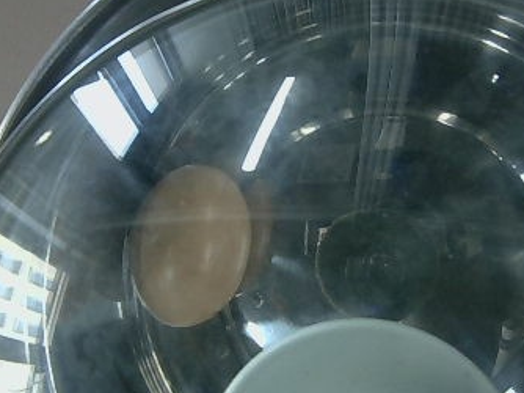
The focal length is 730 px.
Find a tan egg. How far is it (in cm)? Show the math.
Location: (190, 238)
Edges: (189, 165), (189, 324)
Size in the image = 324 - 165 = 159 px
Physical size ≈ 5.8 cm
Depth = focal length · physical size / size in the image = 730 · 5.8 / 159 = 26.6 cm
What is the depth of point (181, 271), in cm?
25.4
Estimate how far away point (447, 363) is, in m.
0.161
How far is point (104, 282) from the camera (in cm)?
23.4
